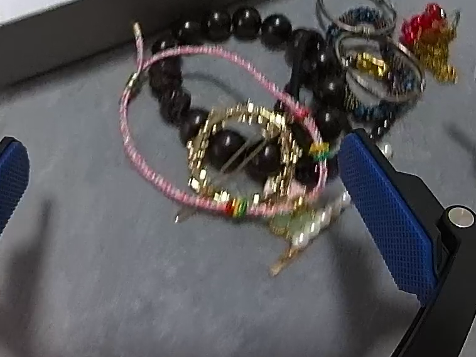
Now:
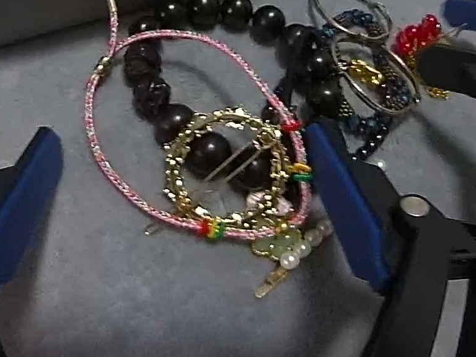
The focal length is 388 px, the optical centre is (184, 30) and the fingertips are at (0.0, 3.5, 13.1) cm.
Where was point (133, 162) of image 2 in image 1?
[161, 160]
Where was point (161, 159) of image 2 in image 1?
[185, 155]
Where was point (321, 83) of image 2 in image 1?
[326, 78]
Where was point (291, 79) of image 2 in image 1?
[297, 77]
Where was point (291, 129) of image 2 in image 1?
[300, 119]
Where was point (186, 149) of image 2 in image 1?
[205, 144]
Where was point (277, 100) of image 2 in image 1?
[286, 97]
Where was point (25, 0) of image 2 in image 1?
[60, 32]
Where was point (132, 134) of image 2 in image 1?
[159, 136]
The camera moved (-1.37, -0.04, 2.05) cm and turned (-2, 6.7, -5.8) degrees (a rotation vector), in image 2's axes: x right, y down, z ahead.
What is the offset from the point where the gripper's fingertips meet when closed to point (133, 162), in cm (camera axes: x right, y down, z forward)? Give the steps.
In image 1: (161, 160)
Lens distortion: small
Corrected for the turn = (161, 160) rotated by (2, -6.7, 5.8) degrees = (103, 142)
Parallax in x = 103 - 133 = -30 px
Pixels from centre = 103 - 184 = -81 px
Depth = (focal length * move right - pixels from centre * move ahead) / parallax = (388 * (-1.37) - (-81) * 2.05) / (-30) = (-531.56 - (-166.05)) / (-30) = -365.51 / (-30) = 12.2 cm
Right of the camera ~ -1.7 cm
Down from the camera ~ 4.4 cm
From the fingertips = (right, down, depth) - fingertips = (-1.7, 4.4, 12.2) - (0.0, 3.5, 13.1) = (-1.7, 0.9, -0.9) cm
Between the fingers? yes
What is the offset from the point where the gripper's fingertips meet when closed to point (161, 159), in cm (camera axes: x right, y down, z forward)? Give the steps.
In image 1: (185, 155)
Lens distortion: small
Corrected for the turn = (185, 155) rotated by (2, -6.7, 5.8) degrees = (128, 138)
Parallax in x = 128 - 161 = -33 px
Pixels from centre = 128 - 184 = -56 px
Depth = (focal length * move right - pixels from centre * move ahead) / parallax = (388 * (-1.37) - (-56) * 2.05) / (-33) = (-531.56 - (-114.8)) / (-33) = -416.76 / (-33) = 12.6 cm
Right of the camera ~ -0.8 cm
Down from the camera ~ 4.4 cm
From the fingertips = (right, down, depth) - fingertips = (-0.8, 4.4, 12.6) - (0.0, 3.5, 13.1) = (-0.8, 0.9, -0.5) cm
Between the fingers? yes
